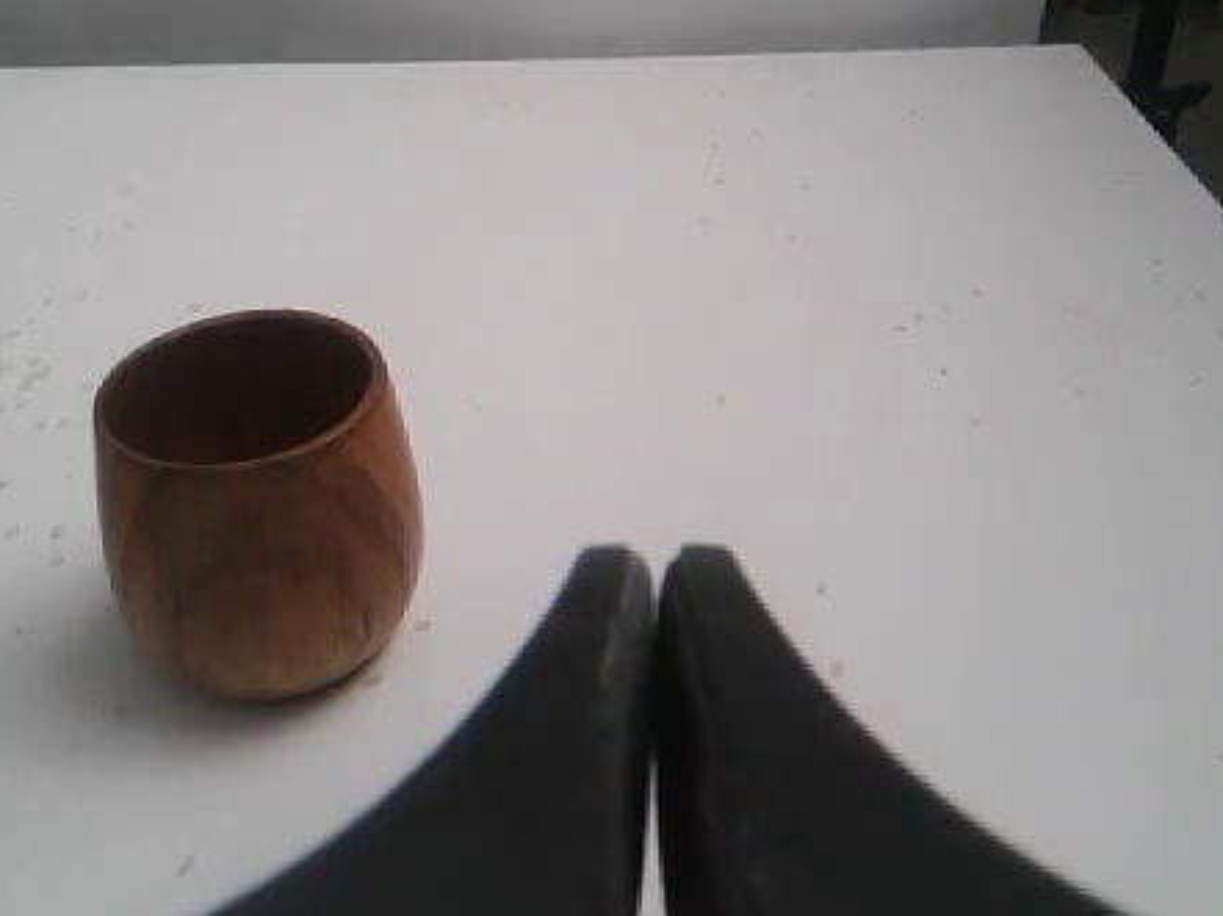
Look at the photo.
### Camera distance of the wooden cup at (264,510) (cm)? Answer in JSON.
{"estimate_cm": 31.0}

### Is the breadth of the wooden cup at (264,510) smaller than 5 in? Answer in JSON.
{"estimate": true}

